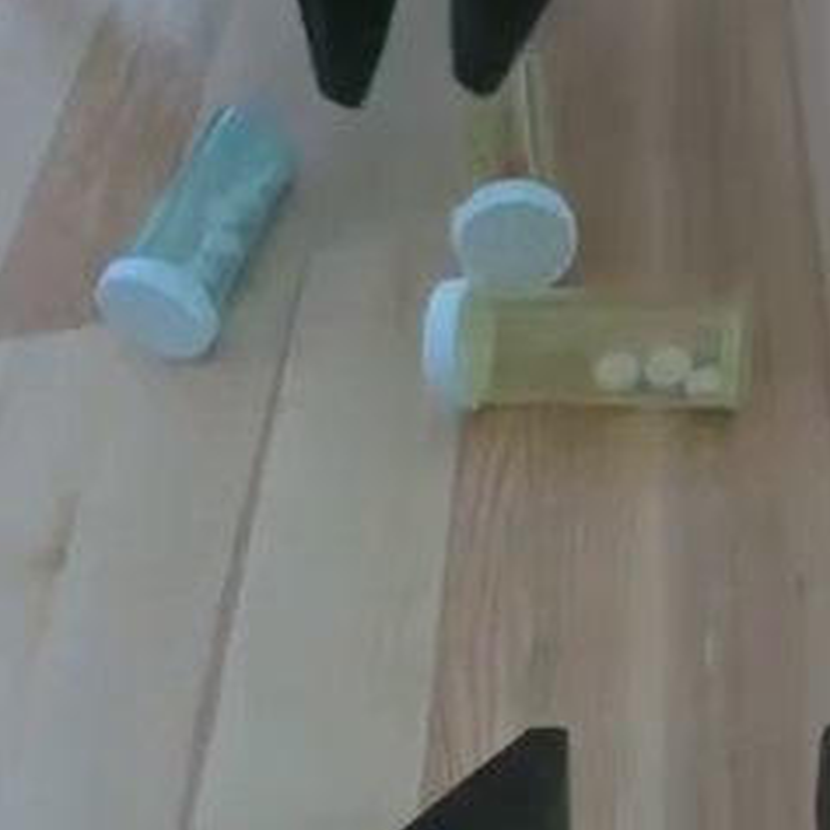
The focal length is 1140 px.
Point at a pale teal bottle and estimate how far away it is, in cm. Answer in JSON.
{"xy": [169, 281], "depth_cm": 24.9}
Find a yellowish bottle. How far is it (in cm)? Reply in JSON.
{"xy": [604, 351], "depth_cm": 23.9}
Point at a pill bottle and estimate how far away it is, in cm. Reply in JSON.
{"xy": [509, 218], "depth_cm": 23.8}
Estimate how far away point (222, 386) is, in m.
0.261
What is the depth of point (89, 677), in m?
0.229
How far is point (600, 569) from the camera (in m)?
0.217
